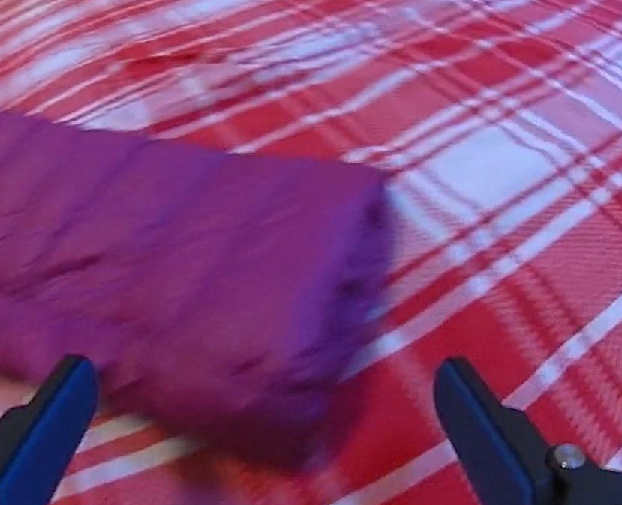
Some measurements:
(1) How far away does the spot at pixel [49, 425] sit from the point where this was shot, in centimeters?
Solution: About 7.7 centimeters
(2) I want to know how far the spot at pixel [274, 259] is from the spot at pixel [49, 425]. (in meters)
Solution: About 0.091 meters
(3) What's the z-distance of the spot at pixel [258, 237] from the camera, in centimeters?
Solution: About 15.8 centimeters
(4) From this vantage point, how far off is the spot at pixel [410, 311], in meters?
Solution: About 0.157 meters
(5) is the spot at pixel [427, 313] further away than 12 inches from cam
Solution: No
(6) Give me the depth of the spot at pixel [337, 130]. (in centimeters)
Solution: About 22.5 centimeters
